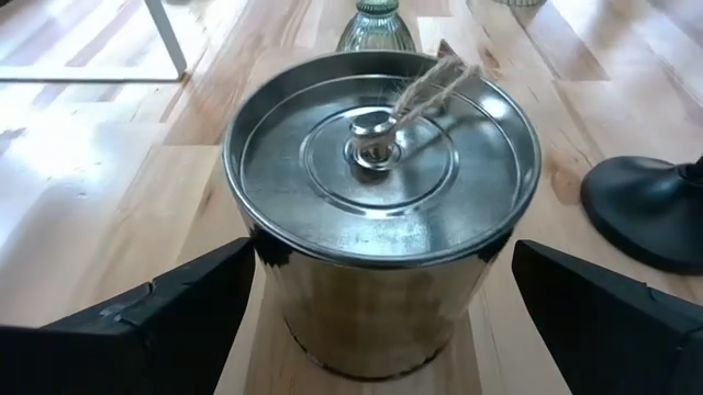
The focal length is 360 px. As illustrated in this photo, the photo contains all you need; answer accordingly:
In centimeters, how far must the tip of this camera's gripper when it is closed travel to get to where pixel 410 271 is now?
3.7

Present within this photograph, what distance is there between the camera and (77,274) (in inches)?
6.53

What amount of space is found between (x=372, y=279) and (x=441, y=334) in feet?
0.185

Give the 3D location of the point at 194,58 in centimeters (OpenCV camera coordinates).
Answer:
(-13.0, -11.6, 28.8)

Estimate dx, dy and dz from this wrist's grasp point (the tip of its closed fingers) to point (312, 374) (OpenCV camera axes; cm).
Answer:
(-2.6, 4.9, 2.8)

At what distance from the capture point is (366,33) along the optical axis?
0.692ft

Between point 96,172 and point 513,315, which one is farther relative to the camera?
point 96,172

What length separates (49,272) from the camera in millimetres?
166

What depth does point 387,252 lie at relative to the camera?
0.074 metres

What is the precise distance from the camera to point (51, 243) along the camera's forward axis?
6.97 inches

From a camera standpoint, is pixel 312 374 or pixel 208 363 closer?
pixel 208 363

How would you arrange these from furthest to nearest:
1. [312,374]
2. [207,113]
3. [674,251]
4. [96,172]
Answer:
[207,113], [96,172], [674,251], [312,374]

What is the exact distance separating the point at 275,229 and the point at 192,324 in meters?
0.026

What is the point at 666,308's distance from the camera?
65 mm

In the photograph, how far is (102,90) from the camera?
26.1cm

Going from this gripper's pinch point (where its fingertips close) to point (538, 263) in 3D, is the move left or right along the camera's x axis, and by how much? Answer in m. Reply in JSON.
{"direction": "right", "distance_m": 0.039}

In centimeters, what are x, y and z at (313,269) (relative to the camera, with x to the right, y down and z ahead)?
(-0.9, 1.5, 7.8)

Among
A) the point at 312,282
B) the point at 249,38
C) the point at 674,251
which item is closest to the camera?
the point at 312,282

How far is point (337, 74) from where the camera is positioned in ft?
0.370

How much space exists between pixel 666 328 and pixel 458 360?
0.297 ft

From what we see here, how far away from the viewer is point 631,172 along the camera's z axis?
0.179 meters

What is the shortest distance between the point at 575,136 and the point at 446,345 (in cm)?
16.3

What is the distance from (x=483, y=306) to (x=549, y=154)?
112mm

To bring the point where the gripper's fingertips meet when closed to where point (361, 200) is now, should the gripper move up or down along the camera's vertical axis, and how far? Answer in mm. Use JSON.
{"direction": "up", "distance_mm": 19}

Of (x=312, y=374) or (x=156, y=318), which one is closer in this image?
(x=156, y=318)

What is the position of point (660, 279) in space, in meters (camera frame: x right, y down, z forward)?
(0.140, 0.036, 0.160)

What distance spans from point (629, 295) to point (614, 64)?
0.280 metres
